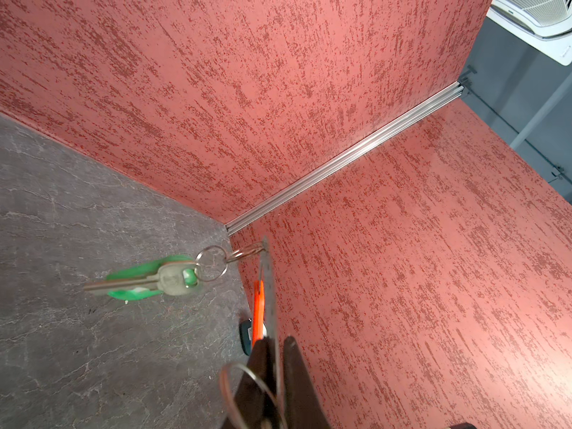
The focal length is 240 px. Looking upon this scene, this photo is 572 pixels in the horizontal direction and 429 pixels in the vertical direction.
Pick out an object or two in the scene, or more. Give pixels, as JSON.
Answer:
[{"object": "green tag", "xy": [142, 271]}]

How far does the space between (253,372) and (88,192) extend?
0.516 meters

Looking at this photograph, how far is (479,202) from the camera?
74.5 cm

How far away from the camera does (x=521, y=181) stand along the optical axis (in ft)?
2.383

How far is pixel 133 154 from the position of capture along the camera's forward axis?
0.535 m

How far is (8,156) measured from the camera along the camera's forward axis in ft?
1.108

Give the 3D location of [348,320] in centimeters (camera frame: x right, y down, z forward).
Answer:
(19.4, 31.2, 76.9)

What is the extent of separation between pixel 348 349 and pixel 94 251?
0.704 m

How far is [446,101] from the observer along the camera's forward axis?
0.852 metres

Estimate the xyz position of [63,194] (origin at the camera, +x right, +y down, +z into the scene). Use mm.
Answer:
(-375, -31, 389)

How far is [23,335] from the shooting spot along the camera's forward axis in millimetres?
269

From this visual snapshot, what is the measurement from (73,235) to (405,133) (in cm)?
96.4

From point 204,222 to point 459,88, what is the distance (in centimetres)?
94.9

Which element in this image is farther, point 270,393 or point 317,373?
point 317,373

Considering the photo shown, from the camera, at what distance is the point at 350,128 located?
793mm

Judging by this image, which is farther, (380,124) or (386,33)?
(380,124)

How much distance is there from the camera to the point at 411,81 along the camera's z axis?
0.723m

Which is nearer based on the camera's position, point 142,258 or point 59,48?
point 59,48
